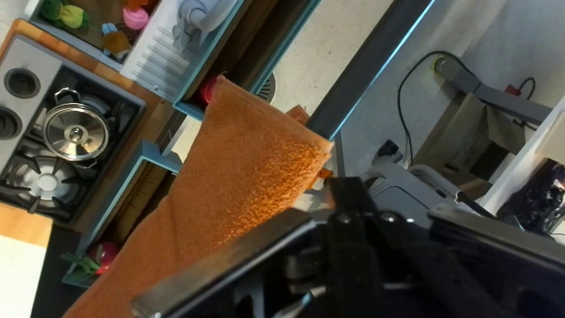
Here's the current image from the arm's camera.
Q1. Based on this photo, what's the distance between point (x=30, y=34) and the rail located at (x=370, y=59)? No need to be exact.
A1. 58 cm

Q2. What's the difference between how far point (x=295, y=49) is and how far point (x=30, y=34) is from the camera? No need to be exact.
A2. 62 cm

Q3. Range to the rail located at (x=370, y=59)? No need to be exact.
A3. 24 cm

